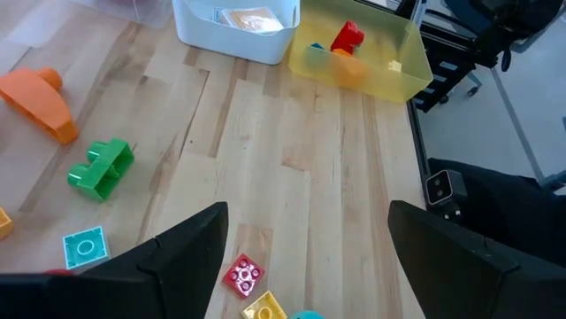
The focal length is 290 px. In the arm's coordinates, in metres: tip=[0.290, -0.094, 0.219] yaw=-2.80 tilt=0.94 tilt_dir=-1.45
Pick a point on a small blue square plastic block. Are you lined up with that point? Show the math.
Small blue square plastic block: at (85, 247)
Where the gripper would land, going straight down: (234, 290)
Offset right in the image ≈ -0.144 m
Offset up in the image ≈ 0.031 m
Image right, in the arm's axes = (cos(yaw), sin(yaw)) = (cos(-2.80), sin(-2.80)) = (-0.942, -0.335)
Image up, in the arm's axes = (-sin(yaw), cos(yaw)) = (0.335, -0.942)
Move = offset right · image right + offset up · image up = -0.144 · (-0.942, -0.335) + 0.031 · (0.335, -0.942) = (0.146, 0.019) m
Goal = tip + move = (0.290, -0.094) + (0.146, 0.019) = (0.436, -0.075) m
Length of the move = √(0.146² + 0.019²) = 0.147 m
Lined up (within 0.02 m)? 0.147 ≥ 0.02, so no
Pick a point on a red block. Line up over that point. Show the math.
Red block: at (244, 274)
Where the gripper would land, going straight down: (234, 290)
Offset right in the image ≈ 0.008 m
Offset up in the image ≈ 0.016 m
Image right, in the arm's axes = (cos(yaw), sin(yaw)) = (cos(-2.80), sin(-2.80)) = (-0.942, -0.335)
Image up, in the arm's axes = (-sin(yaw), cos(yaw)) = (0.335, -0.942)
Move = offset right · image right + offset up · image up = 0.008 · (-0.942, -0.335) + 0.016 · (0.335, -0.942) = (-0.002, -0.018) m
Goal = tip + move = (0.290, -0.094) + (-0.002, -0.018) = (0.288, -0.112) m
Length of the move = √((-0.002)² + (-0.018)²) = 0.018 m
Lined up before the move (within 0.02 m)? 0.018 < 0.02, so yes
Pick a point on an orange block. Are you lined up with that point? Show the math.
Orange block: at (30, 87)
Where the gripper would land, going straight down: (234, 290)
Offset right in the image ≈ -0.253 m
Offset up in the image ≈ 0.200 m
Image right, in the arm's axes = (cos(yaw), sin(yaw)) = (cos(-2.80), sin(-2.80)) = (-0.942, -0.335)
Image up, in the arm's axes = (-sin(yaw), cos(yaw)) = (0.335, -0.942)
Move = offset right · image right + offset up · image up = -0.253 · (-0.942, -0.335) + 0.200 · (0.335, -0.942) = (0.305, -0.104) m
Goal = tip + move = (0.290, -0.094) + (0.305, -0.104) = (0.595, -0.198) m
Length of the move = √(0.305² + (-0.104)²) = 0.322 m
Lined up (within 0.02 m)? 0.322 ≥ 0.02, so no
